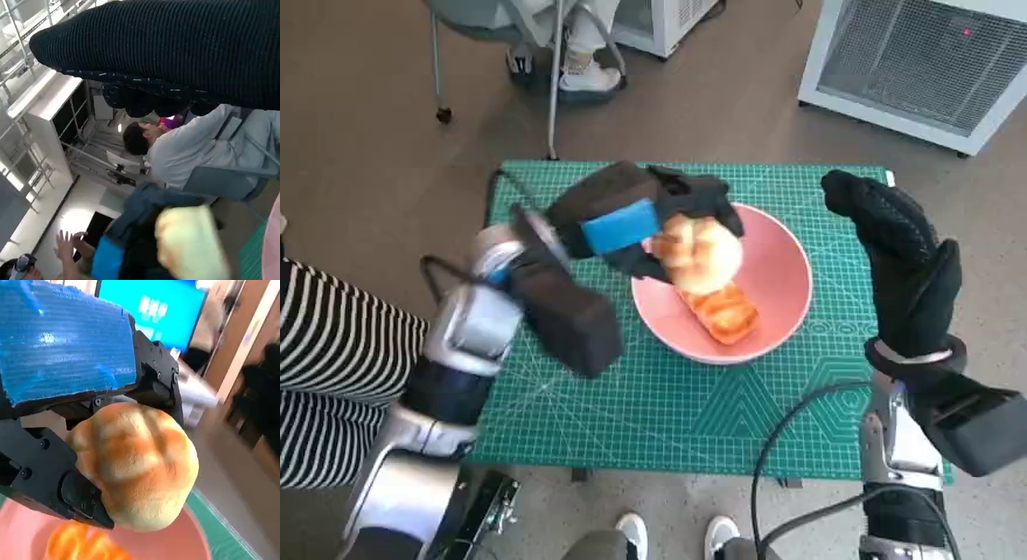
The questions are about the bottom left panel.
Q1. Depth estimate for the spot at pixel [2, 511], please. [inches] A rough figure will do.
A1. 7 in.

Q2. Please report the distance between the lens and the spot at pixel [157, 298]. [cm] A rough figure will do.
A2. 112 cm.

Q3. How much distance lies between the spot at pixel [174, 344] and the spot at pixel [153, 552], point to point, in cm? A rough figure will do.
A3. 119 cm.

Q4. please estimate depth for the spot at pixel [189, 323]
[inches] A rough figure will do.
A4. 50 in.

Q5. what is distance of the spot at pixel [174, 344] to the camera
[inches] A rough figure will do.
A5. 50 in.

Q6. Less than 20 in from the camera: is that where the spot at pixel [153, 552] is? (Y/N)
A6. Y.

